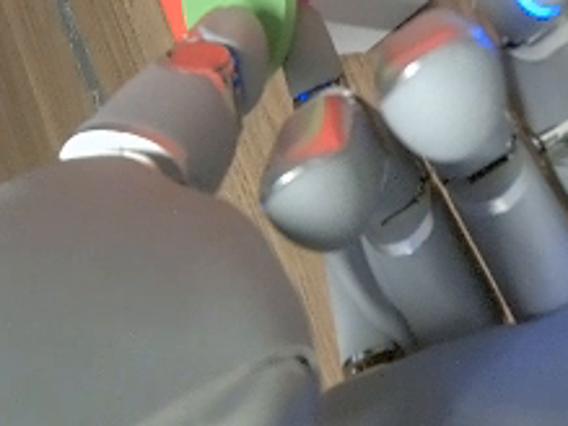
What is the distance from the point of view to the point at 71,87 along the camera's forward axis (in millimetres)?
455

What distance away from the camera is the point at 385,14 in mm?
190

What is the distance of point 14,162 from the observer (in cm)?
57.9

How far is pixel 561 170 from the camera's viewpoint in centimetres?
9.4

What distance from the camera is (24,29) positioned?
1.626 ft

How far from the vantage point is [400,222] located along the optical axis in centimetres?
9.7

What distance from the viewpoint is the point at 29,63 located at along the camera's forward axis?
503 mm

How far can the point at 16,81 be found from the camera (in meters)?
0.53

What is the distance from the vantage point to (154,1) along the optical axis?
345 mm
